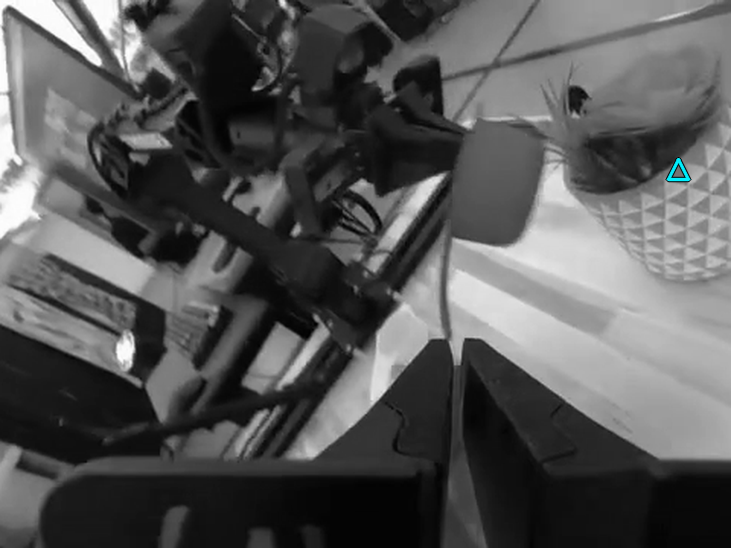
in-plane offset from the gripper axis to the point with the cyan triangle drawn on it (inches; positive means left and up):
-6.9, +0.3
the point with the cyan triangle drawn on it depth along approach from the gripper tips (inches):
9.9
